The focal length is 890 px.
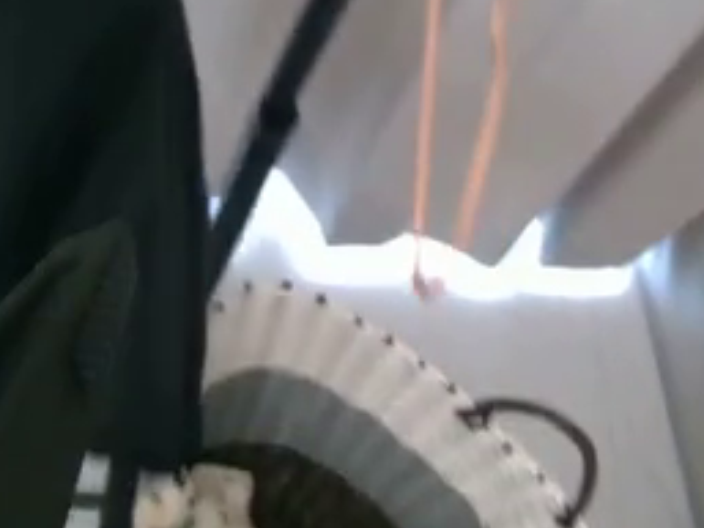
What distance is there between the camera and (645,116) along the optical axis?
1.149 metres

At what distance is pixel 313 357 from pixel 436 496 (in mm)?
212

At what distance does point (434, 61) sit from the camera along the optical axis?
39.55 inches

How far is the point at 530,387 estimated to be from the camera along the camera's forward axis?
4.592ft

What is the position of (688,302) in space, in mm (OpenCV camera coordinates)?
(572, 64, 1478)

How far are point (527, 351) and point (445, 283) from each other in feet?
0.576

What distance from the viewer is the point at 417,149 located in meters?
1.157

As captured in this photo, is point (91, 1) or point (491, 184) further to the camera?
point (491, 184)

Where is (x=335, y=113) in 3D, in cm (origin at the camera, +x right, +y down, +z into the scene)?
(-2.0, -18.9, 110.7)

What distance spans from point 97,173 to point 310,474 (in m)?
0.693

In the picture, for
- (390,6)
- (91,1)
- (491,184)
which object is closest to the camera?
(91,1)

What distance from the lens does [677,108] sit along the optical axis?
111.9 cm

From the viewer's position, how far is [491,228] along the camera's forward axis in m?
1.343

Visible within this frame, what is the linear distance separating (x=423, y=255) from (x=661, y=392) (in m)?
0.491

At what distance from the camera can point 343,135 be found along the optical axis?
1139 millimetres

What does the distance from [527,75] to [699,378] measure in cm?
67.9

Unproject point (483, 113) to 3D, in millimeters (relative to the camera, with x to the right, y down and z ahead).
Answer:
(165, -190, 1105)

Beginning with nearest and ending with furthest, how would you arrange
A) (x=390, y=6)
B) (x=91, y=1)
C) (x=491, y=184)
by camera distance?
(x=91, y=1) → (x=390, y=6) → (x=491, y=184)

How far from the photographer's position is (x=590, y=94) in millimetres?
1082

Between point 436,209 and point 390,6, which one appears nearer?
point 390,6

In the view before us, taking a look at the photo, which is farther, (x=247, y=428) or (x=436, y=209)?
(x=436, y=209)

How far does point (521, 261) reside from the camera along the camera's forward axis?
1479mm

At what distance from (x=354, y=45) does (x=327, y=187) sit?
0.269 meters
